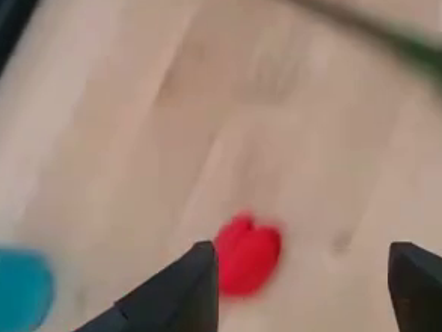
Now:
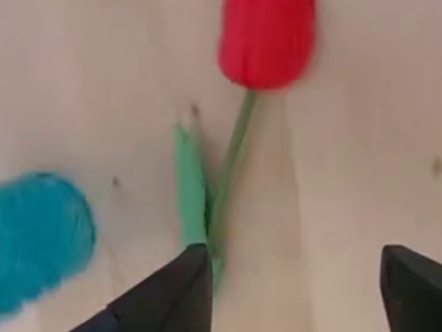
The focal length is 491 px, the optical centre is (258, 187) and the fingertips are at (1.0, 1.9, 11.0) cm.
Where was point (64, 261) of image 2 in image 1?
[10, 327]
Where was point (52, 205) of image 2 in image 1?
[27, 285]
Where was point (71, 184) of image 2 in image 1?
[50, 278]
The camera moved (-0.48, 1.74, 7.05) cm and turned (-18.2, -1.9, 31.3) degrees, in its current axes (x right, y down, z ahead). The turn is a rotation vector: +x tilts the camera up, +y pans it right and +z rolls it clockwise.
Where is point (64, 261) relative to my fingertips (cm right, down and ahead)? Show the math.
In image 1: (10, 327)
Lens distortion: small
Corrected for the turn = (10, 327) rotated by (18.2, 1.9, -31.3) degrees = (106, 268)
Shift in x = 106 - 64 = 42 px
Pixels from centre = 106 - 258 = -152 px
Depth = (focal length * move right - pixels from centre * move ahead) / shift = (491 * (-0.48) - (-152) * 7.05) / 42 = (-235.68 - (-1071.6)) / 42 = 835.92 / 42 = 19.9 cm
Right of the camera = (x - centre x) * depth / focal length = (64 - 258) * 19.9 / 491 = -7.9 cm
Down from the camera = (y - centre y) * depth / focal length = (261 - 187) * 19.9 / 491 = 3.0 cm
Offset = (right, down, depth) - fingertips = (-7.9, 3.0, 19.9) - (1.0, 1.9, 11.0) = (-8.9, 1.1, 8.9) cm
Between the fingers? no
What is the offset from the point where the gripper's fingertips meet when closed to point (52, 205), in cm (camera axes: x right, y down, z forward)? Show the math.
In image 1: (27, 285)
Lens distortion: small
Corrected for the turn = (27, 285) rotated by (18.2, 1.9, -31.3) degrees = (95, 230)
Shift in x = 95 - 52 = 43 px
Pixels from centre = 95 - 258 = -163 px
Depth = (focal length * move right - pixels from centre * move ahead) / shift = (491 * (-0.48) - (-163) * 7.05) / 43 = (-235.68 - (-1149.15)) / 43 = 913.47 / 43 = 21.2 cm
Right of the camera = (x - centre x) * depth / focal length = (52 - 258) * 21.2 / 491 = -8.9 cm
Down from the camera = (y - centre y) * depth / focal length = (205 - 187) * 21.2 / 491 = 0.8 cm
Offset = (right, down, depth) - fingertips = (-8.9, 0.8, 21.2) - (1.0, 1.9, 11.0) = (-9.9, -1.1, 10.2) cm
Between the fingers? no
